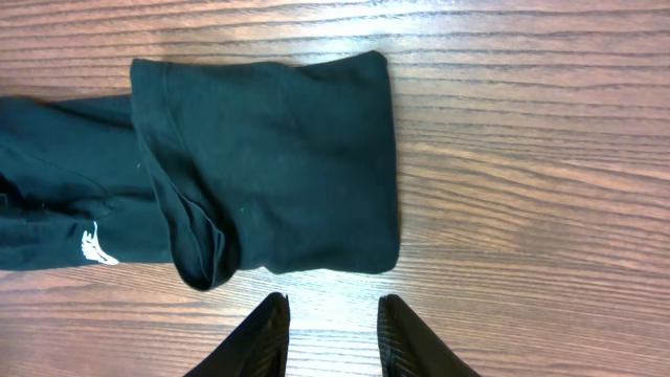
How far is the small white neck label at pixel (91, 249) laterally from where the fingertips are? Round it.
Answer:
left: 21 cm
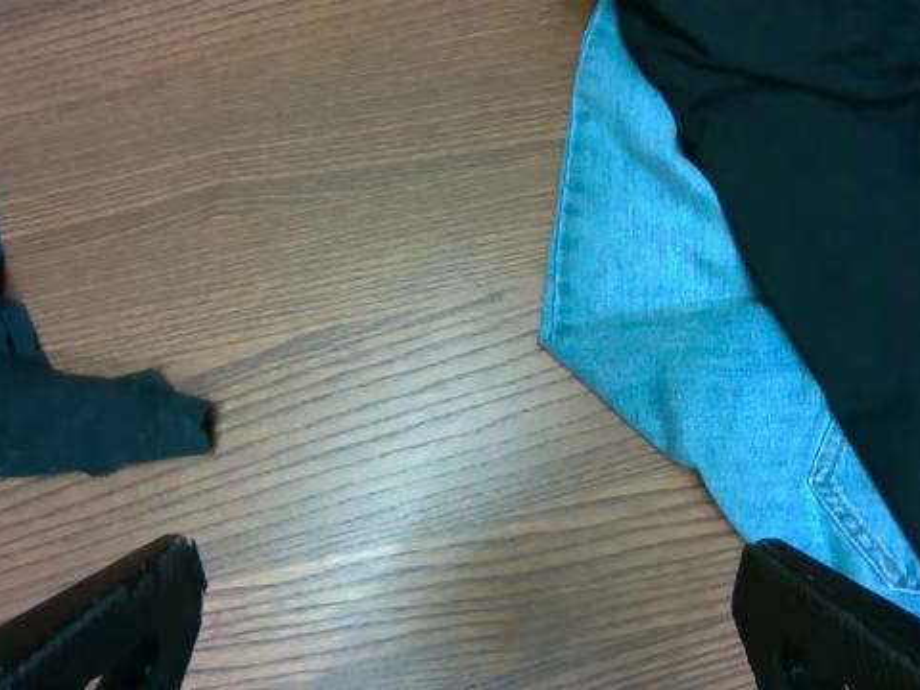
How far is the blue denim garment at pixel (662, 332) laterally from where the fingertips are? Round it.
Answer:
right: 10 cm
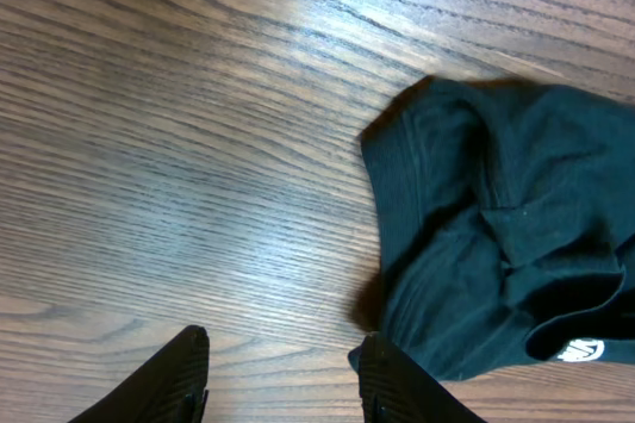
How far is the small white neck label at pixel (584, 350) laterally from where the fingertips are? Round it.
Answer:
right: 16 cm
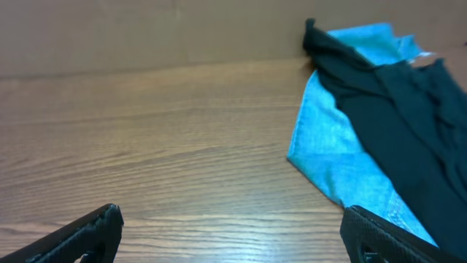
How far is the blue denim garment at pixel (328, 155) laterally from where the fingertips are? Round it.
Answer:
right: 15 cm
